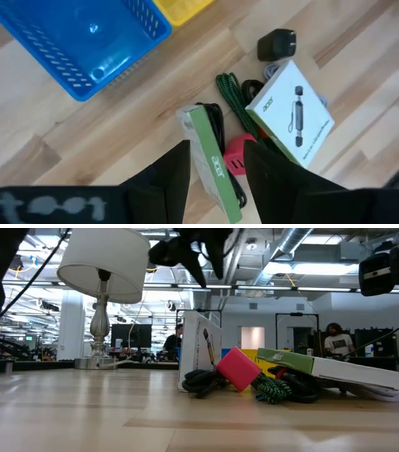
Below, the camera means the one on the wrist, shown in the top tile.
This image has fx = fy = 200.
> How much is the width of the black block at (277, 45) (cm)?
4.9 cm
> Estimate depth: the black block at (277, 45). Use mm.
242 mm
